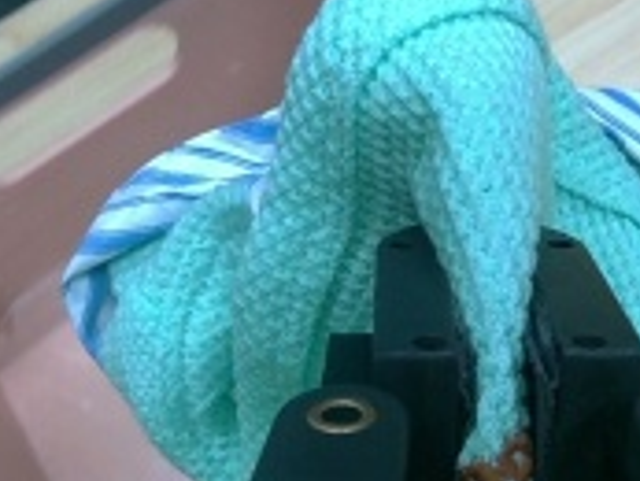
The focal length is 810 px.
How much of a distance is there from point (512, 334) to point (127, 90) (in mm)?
241

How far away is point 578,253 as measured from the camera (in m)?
0.097

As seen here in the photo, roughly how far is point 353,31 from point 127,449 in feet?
0.752

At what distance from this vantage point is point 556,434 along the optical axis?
0.259 ft

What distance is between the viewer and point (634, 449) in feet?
0.233

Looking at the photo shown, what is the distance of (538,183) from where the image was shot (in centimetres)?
10.1

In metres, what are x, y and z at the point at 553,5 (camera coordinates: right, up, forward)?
(0.102, 0.102, 0.346)

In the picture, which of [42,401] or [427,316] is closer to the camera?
[427,316]

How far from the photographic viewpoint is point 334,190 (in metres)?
0.108

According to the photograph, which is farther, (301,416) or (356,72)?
(356,72)

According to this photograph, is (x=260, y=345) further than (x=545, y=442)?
Yes

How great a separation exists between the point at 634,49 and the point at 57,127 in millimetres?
227

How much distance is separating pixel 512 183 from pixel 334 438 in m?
0.041

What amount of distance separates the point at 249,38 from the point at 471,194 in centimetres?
22.4

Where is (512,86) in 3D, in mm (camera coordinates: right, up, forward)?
(24, 19, 101)

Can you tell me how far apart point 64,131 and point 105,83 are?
23 millimetres

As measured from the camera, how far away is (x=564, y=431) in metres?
0.079

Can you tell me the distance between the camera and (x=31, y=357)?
1.057ft

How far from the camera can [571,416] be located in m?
0.078

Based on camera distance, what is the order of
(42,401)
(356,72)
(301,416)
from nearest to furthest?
(301,416) → (356,72) → (42,401)

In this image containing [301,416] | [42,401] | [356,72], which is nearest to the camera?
[301,416]

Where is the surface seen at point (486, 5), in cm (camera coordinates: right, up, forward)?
(2.2, 3.1, 10.6)

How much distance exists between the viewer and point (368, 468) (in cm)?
6.7
